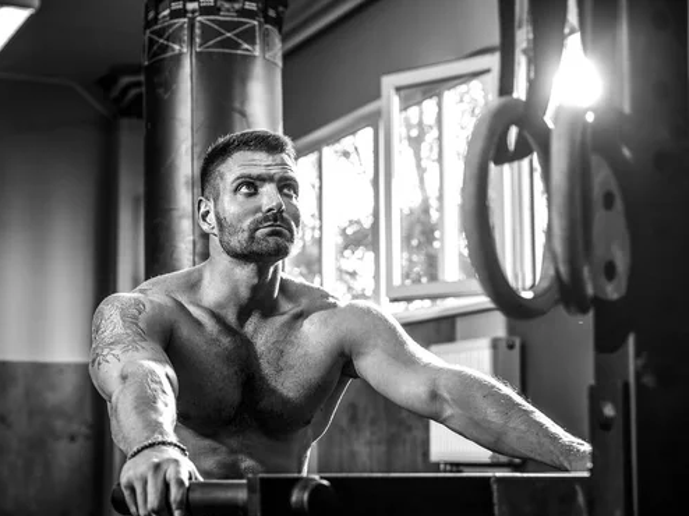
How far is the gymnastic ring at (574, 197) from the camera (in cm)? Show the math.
Edge pixels: (567, 105), (571, 313)
True size ≈ 22.9 cm
Apparent size = √((571 − 567)² + (313 − 105)²) = 208 px
Focal length ≈ 1630 px
Distance from the camera = focal length × true size ÷ apparent size = 1630 × 22.9 ÷ 208 = 179.5 cm
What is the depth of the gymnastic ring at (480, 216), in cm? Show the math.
Edge pixels: (501, 97), (513, 319)
True size ≈ 25.7 cm
Apparent size = √((513 − 501)² + (319 − 97)²) = 222 px
Distance from the camera = focal length × true size ÷ apparent size = 1630 × 25.7 ÷ 222 = 188.7 cm
